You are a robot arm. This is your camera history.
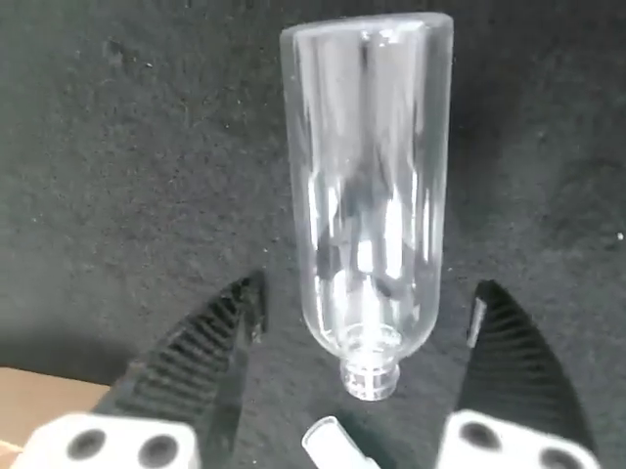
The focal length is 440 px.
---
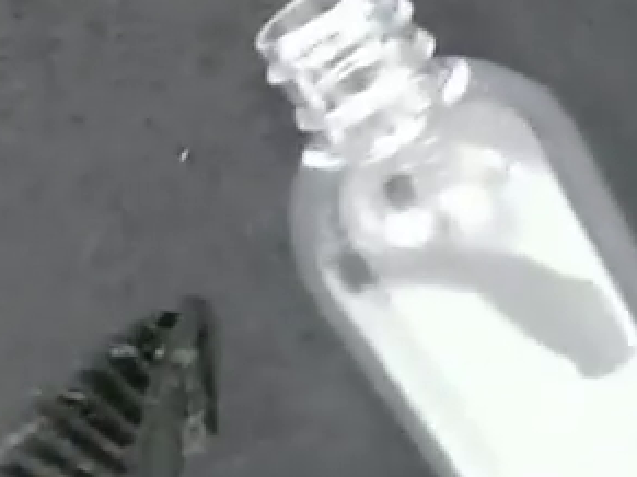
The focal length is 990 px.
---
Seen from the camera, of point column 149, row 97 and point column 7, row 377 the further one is point column 7, row 377.
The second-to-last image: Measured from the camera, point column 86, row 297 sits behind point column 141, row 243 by 1.4 inches.
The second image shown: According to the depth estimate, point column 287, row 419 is 7.0 inches from the camera.
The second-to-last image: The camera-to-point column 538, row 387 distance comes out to 3.3 inches.
